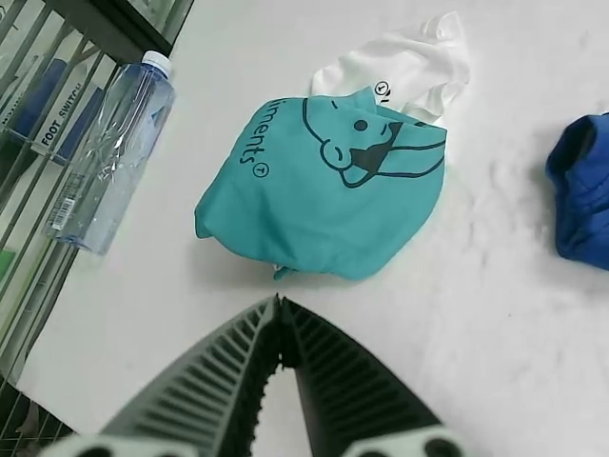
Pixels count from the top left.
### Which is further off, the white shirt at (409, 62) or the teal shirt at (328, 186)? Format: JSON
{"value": "white shirt"}

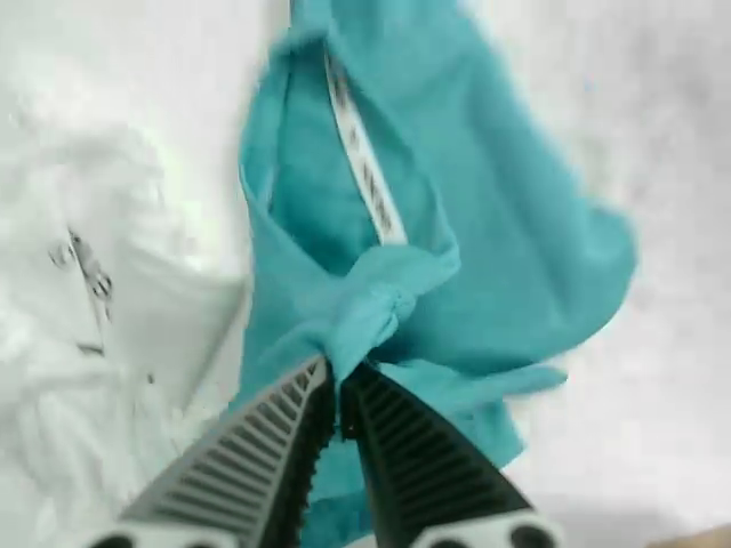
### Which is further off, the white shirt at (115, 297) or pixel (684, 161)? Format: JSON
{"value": "white shirt at (115, 297)"}

